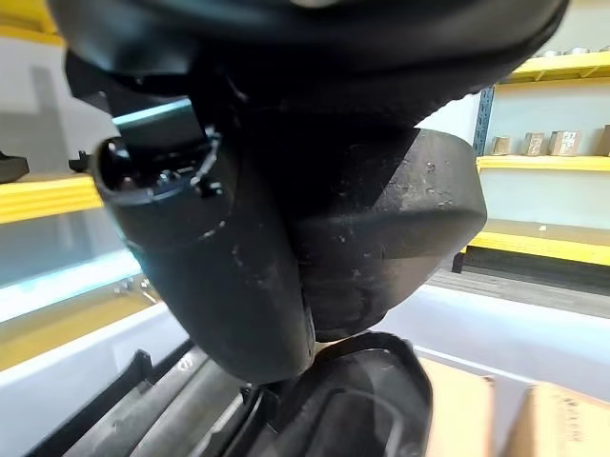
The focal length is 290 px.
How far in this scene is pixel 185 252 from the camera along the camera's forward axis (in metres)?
0.057

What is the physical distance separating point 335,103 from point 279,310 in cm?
4.9

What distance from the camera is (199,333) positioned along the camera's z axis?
7.4cm

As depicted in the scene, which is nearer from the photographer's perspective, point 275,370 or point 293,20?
point 293,20

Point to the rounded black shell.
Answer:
[382, 258]

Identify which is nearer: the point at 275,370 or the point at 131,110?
the point at 131,110

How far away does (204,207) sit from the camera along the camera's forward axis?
5.3cm

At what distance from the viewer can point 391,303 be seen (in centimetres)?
9.2

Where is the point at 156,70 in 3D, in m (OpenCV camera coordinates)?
(-0.025, -0.028, 0.048)

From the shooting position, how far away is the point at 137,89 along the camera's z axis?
50 millimetres

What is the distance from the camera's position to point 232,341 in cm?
7.6

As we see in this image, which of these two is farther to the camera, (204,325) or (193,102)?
(204,325)

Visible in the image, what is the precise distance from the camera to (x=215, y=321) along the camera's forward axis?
7.1cm

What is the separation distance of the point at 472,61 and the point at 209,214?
2.04 inches

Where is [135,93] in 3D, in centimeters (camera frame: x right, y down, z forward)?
(-2.9, -2.5, 5.0)

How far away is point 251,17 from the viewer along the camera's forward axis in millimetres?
42
